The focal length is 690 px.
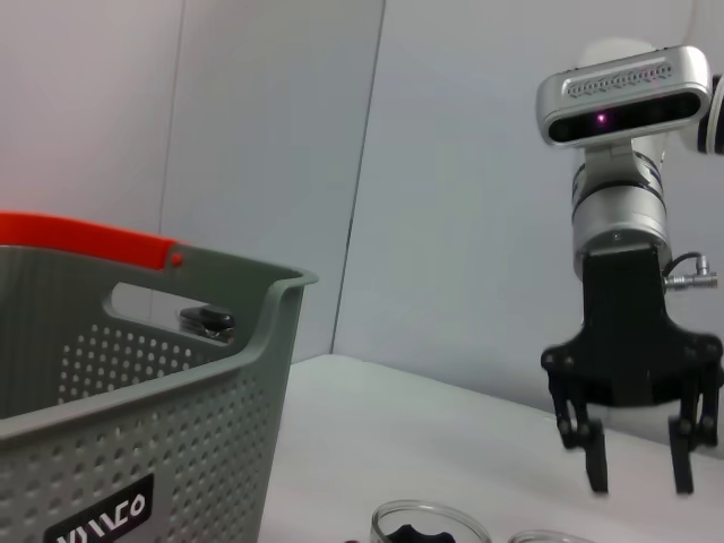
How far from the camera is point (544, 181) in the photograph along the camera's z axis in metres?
0.895

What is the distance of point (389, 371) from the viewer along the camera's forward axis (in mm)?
977

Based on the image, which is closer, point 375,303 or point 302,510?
point 302,510

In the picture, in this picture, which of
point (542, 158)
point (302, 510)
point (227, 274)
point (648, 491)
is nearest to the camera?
point (227, 274)

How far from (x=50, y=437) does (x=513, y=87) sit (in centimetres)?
78.3

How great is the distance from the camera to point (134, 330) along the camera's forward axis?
0.497m

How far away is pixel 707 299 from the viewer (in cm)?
84.2

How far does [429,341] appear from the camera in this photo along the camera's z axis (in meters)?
0.975

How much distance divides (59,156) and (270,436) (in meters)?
0.297

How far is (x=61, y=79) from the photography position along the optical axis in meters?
0.533

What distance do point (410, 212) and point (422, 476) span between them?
430 millimetres

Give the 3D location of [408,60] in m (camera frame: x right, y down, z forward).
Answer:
(0.073, -0.294, 0.940)

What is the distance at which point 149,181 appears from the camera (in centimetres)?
63.6

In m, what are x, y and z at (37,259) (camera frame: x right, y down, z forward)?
(-0.232, -0.012, 0.510)

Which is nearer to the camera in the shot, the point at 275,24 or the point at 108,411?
the point at 108,411

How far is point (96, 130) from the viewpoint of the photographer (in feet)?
1.875

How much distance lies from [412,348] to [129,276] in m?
0.555

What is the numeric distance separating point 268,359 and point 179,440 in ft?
0.259

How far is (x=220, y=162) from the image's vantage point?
2.343 ft

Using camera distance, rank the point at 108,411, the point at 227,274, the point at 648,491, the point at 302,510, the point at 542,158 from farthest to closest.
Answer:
the point at 542,158, the point at 648,491, the point at 302,510, the point at 227,274, the point at 108,411

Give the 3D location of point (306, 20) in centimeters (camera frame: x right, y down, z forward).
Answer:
(-5.6, -29.1, 79.0)

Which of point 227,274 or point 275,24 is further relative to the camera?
point 275,24

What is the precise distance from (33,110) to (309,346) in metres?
0.536
